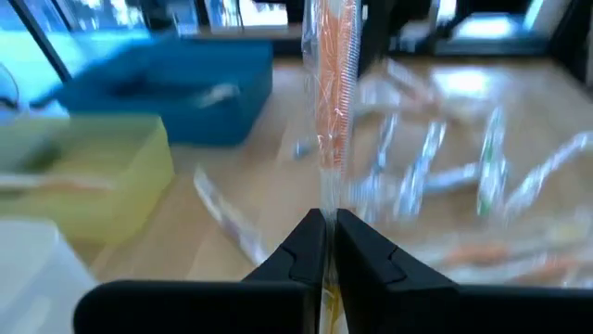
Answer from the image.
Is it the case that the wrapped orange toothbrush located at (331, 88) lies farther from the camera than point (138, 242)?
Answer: nope
